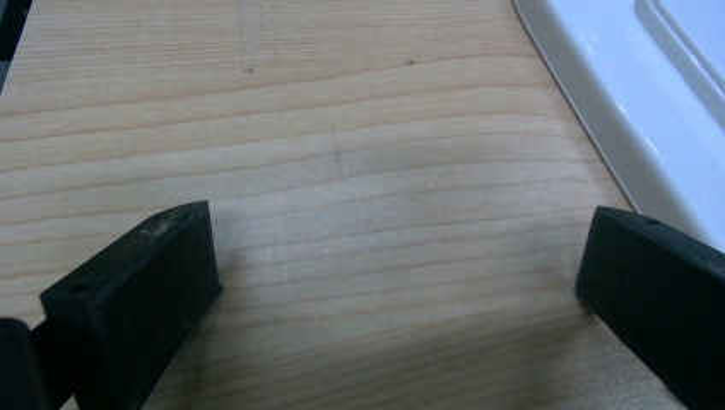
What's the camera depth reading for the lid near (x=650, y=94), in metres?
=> 0.112 m.
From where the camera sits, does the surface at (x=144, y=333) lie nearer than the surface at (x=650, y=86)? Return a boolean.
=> True
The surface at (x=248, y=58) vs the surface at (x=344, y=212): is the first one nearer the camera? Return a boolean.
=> False
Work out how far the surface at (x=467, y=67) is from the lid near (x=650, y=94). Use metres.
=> 0.055 m.
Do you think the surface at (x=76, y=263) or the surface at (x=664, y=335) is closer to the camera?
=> The surface at (x=664, y=335).
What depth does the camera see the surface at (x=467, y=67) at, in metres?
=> 0.127 m.
